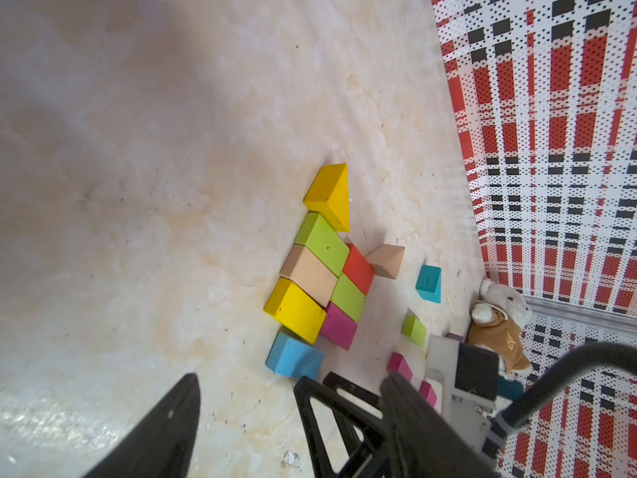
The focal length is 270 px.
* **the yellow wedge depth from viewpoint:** 222 millimeters
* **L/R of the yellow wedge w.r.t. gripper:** Right
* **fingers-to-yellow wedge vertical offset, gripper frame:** Up: 14 millimeters
